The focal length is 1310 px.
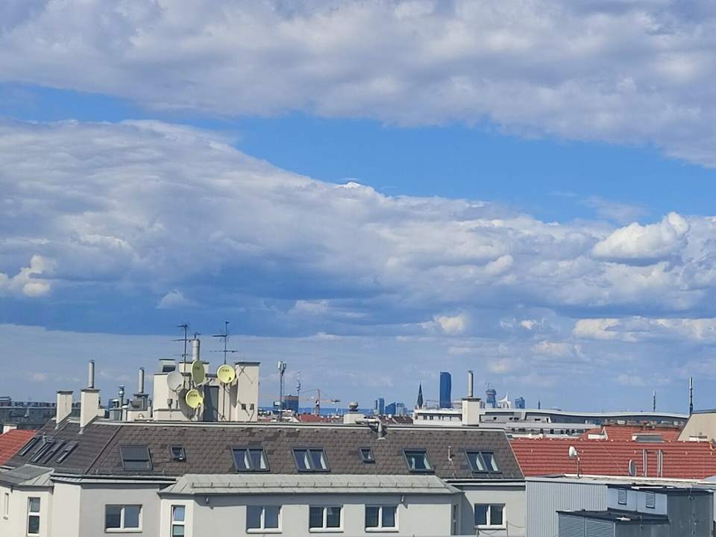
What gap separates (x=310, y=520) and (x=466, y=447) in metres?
11.9

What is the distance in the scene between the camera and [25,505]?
232 feet

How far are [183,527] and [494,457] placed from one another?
64.7 ft

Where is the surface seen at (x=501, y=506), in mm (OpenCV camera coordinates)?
(8225, 13651, 75188)

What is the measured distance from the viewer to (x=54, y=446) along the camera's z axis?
74.9 m

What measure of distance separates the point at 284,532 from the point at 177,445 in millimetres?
7695

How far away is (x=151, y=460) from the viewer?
69.8m

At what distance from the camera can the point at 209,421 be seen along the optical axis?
79250mm

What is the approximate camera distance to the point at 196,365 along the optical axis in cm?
7981

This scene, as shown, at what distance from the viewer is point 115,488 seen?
68.1m

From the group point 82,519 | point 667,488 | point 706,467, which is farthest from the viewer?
point 706,467

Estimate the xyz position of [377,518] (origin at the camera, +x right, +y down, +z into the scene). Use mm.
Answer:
(1079, 13656, 71625)

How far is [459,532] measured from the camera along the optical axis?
73500 millimetres

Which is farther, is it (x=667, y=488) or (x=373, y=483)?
(x=373, y=483)

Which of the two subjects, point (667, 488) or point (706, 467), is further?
point (706, 467)

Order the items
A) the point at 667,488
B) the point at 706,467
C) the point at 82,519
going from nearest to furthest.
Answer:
the point at 667,488 → the point at 82,519 → the point at 706,467

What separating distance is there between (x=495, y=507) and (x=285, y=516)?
13.1 metres

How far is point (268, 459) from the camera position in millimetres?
72250

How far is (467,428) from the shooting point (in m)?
78.7

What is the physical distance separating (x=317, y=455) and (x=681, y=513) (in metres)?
25.4

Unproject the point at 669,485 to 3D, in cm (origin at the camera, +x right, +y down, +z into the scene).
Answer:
(1456, 1017, 6138)

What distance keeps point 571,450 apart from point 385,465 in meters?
11.4
